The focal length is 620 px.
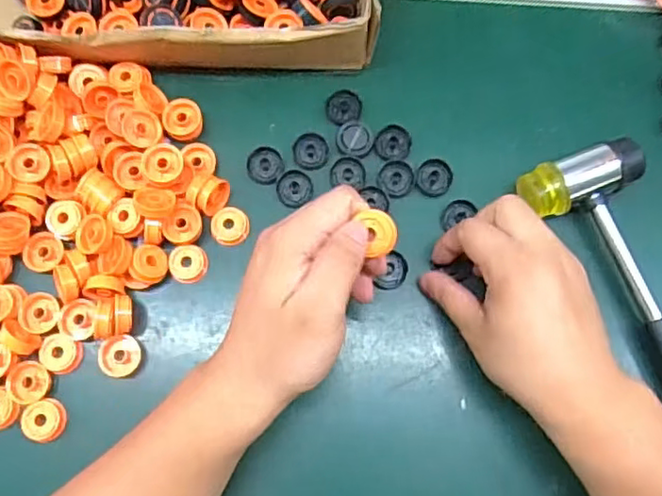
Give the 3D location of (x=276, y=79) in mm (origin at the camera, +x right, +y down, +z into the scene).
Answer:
(-39, -122, 447)

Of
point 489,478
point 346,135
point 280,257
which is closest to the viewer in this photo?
point 280,257

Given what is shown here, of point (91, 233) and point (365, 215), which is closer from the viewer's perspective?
point (365, 215)

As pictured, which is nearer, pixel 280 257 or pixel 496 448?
pixel 280 257

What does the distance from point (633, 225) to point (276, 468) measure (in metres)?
0.292

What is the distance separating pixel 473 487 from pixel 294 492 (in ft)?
0.367

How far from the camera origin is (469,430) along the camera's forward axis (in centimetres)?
39.3

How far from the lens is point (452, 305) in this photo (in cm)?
37.8

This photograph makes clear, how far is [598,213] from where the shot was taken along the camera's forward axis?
40.4cm

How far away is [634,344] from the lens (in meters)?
0.397

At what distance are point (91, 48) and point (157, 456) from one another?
0.258 metres

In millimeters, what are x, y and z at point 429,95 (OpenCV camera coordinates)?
(72, -111, 452)

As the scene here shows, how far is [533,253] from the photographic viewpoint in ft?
1.127

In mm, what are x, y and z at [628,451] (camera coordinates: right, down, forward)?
(154, 105, 321)

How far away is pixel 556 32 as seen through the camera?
0.467m

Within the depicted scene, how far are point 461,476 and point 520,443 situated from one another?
42 millimetres

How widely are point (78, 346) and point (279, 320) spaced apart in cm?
16.9

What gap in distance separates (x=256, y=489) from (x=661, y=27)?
1.410 ft

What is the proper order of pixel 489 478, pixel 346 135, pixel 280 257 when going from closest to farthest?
pixel 280 257 → pixel 489 478 → pixel 346 135

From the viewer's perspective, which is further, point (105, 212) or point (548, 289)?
point (105, 212)

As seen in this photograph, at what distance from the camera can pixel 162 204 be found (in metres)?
0.399

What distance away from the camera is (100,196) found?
39.7 centimetres

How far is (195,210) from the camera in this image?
405mm
